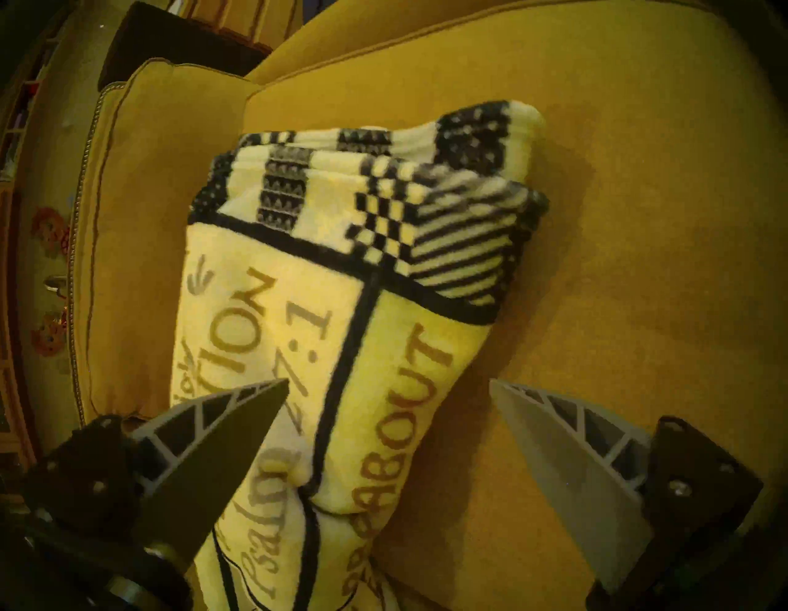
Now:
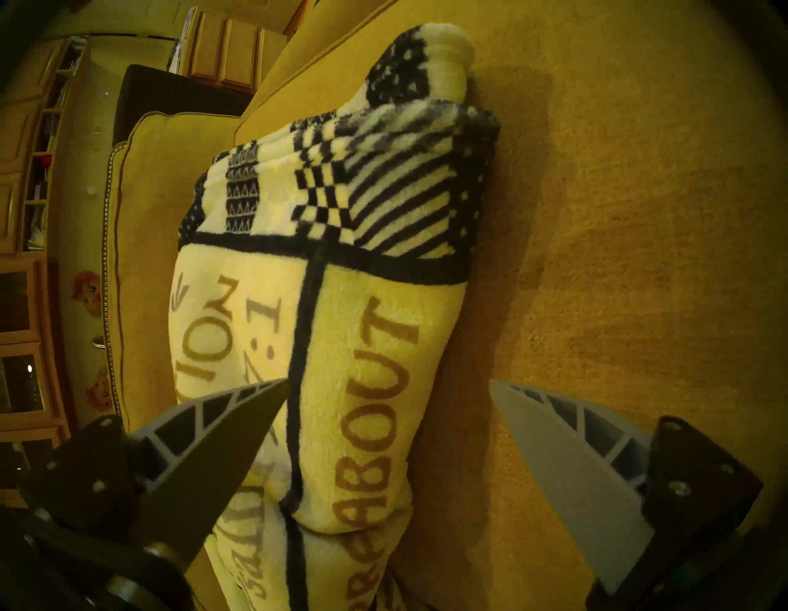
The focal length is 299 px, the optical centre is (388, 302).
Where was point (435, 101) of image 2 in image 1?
[511, 182]
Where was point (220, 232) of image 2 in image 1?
[250, 221]
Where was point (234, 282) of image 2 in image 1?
[270, 280]
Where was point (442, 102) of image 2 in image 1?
[517, 184]
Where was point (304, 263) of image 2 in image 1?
[360, 284]
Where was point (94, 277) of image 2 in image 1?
[55, 215]
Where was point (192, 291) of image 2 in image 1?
[219, 279]
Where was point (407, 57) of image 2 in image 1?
[490, 127]
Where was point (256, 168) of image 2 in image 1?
[307, 172]
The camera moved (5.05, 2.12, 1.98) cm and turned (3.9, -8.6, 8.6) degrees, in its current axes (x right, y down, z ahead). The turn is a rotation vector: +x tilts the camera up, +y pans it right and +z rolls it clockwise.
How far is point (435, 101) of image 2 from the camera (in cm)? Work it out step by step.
Match in image 1: (511, 182)
Lens distortion: too large to triangulate
Depth ≈ 10.9 cm
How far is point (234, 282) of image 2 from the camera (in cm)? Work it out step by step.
Match in image 1: (270, 280)
Lens distortion: small
Corrected for the turn = (270, 280) rotated by (-3.9, 8.6, -8.6) degrees = (319, 315)
Parallax in x = 319 - 234 = 85 px
Pixels from centre = 319 - 388 = -69 px
Depth = (focal length × move right - pixels from centre × move ahead) / parallax = (299 × 5.05 - (-69) × 1.98) / 85 = (1509.95 - (-136.62)) / 85 = 1646.57 / 85 = 19.4 cm
